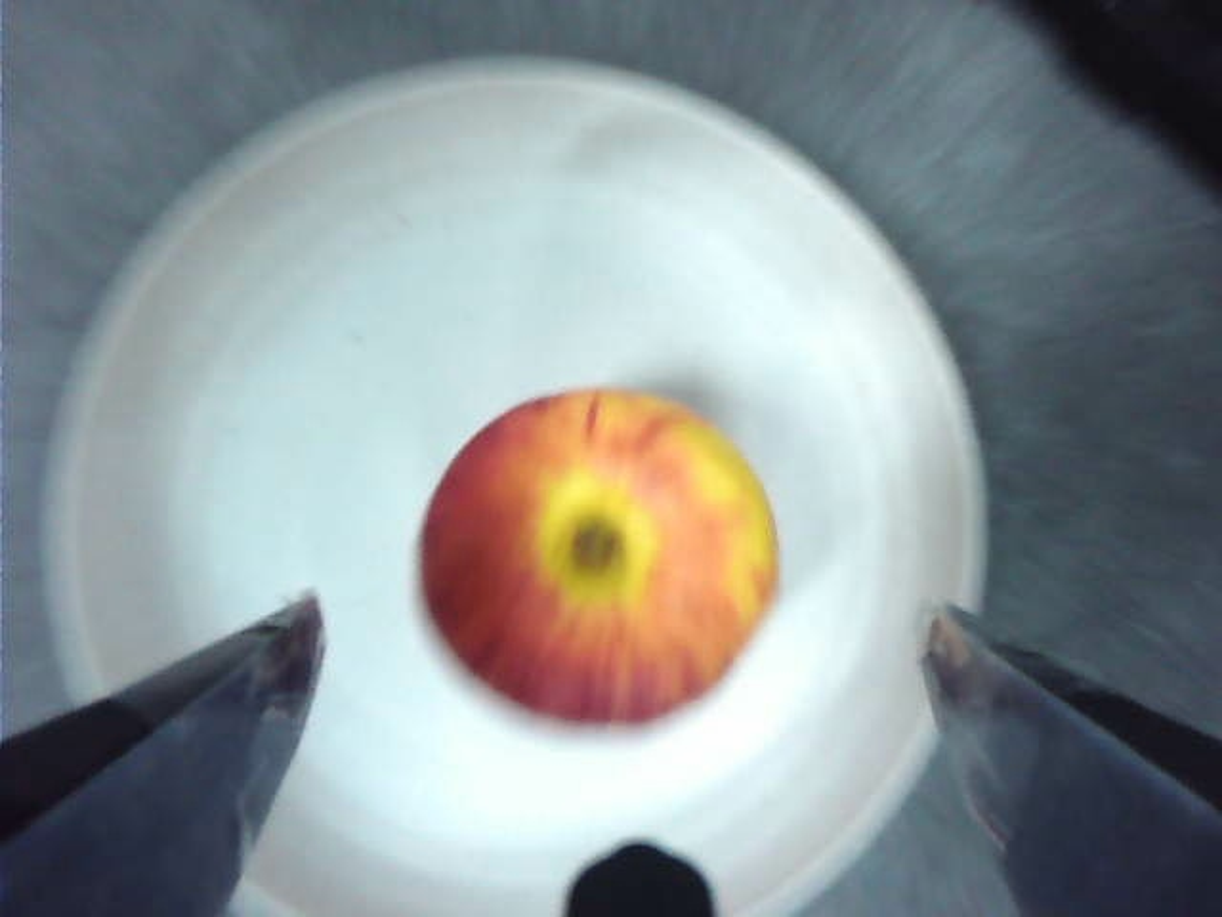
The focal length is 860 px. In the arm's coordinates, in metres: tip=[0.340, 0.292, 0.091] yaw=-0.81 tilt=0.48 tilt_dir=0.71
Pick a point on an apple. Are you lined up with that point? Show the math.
Apple: pixel (596, 554)
Where the gripper would land: (623, 615)
Offset right in the picture ~ -0.005 m
Offset up in the picture ~ 0.011 m
Picture right, in the arm's axes = (cos(yaw), sin(yaw)) = (cos(-0.81), sin(-0.81)) = (0.689, -0.724)
Picture up, in the arm's axes = (-sin(yaw), cos(yaw)) = (0.724, 0.689)
Move = offset right * picture right + offset up * picture up = -0.005 * (0.689, -0.724) + 0.011 * (0.724, 0.689) = (0.005, 0.011) m
Target = tip + move = (0.340, 0.292) + (0.005, 0.011) = (0.345, 0.303) m
Distance to move = sqrt(0.005**2 + 0.011**2) = 0.012 m
Lined up (within 0.02 m)? 0.012 < 0.02, so yes
